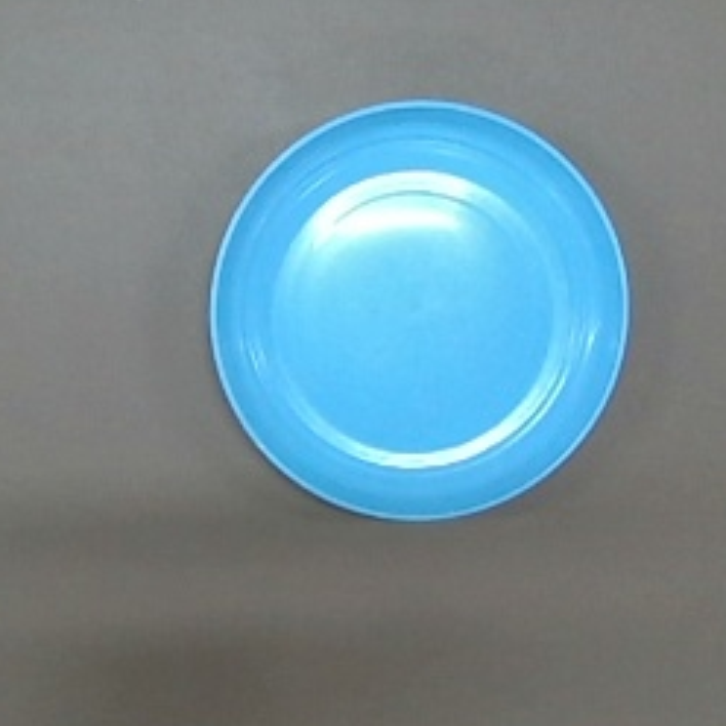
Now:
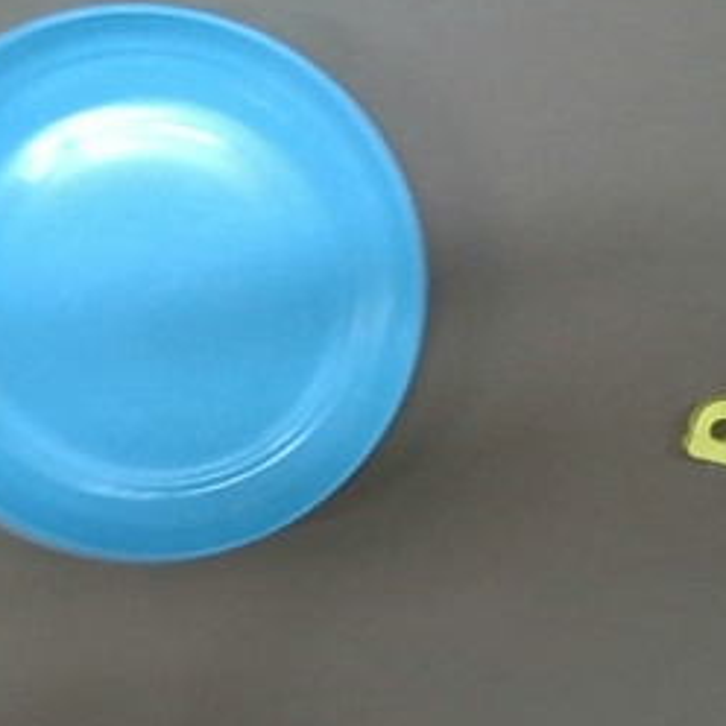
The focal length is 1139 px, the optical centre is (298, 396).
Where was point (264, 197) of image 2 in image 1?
[513, 257]
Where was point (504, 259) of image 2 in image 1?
[677, 335]
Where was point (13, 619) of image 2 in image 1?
[254, 555]
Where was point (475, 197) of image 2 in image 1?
[663, 286]
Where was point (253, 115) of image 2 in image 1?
[517, 198]
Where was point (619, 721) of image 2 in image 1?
[711, 721]
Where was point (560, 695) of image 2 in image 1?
[669, 691]
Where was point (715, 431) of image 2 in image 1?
out of view
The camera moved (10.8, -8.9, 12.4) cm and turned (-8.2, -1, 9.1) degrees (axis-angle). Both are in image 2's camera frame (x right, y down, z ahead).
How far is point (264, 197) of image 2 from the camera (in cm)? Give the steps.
Match in image 1: (513, 257)
Lens distortion: small
Without the rotation = (513, 257) rotated by (8.2, 1, -9.1) degrees = (502, 52)
Disparity in x = 502 − 264 = 238 px
Pixels from centre = 502 − 298 = 204 px
Depth = (focal length × move right − pixels from centre × move ahead) ÷ disparity = (1139 × 10.8 − 204 × 12.4) ÷ 238 = (12301.2 − 2529.6) ÷ 238 = 9771.6 ÷ 238 = 41.1 cm
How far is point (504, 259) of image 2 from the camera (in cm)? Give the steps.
Match in image 1: (677, 335)
Lens distortion: small
Without the rotation = (677, 335) rotated by (8.2, 1, -9.1) degrees = (680, 106)
Disparity in x = 680 − 504 = 176 px
Pixels from centre = 680 − 298 = 382 px
Depth = (focal length × move right − pixels from centre × move ahead) ÷ disparity = (1139 × 10.8 − 382 × 12.4) ÷ 176 = (12301.2 − 4736.8) ÷ 176 = 7564.4 ÷ 176 = 43.0 cm
